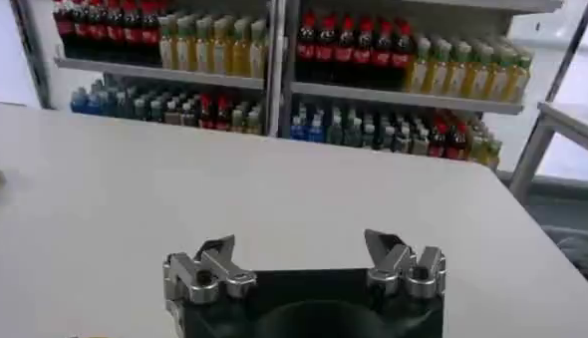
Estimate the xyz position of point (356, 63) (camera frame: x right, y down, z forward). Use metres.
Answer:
(0.236, -0.400, 1.255)

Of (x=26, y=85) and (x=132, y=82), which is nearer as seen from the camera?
(x=132, y=82)

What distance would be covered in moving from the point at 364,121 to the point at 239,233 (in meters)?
1.108

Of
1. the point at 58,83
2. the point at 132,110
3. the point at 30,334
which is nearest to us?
the point at 30,334

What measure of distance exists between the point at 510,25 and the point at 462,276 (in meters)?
1.506

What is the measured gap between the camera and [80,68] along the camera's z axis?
134.5cm

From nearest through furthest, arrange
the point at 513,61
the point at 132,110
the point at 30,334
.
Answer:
the point at 30,334
the point at 513,61
the point at 132,110

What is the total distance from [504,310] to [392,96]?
1033mm

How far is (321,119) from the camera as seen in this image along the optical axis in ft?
4.638

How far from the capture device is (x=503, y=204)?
0.502m

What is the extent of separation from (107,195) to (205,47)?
3.233 ft

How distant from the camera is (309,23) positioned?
3.993 feet

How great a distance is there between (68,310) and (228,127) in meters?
1.161

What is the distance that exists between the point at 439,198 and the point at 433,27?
1.217m

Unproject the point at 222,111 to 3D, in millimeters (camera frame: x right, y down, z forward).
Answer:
(-296, -239, 1371)

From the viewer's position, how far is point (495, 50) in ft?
3.933

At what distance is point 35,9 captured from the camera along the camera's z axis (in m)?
1.900

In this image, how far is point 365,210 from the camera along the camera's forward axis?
457 mm

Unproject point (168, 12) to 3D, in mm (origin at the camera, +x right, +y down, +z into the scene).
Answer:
(-521, -650, 1369)

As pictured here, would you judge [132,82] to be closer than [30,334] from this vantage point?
No

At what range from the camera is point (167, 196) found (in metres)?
0.446

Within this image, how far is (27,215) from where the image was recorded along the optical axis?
387mm
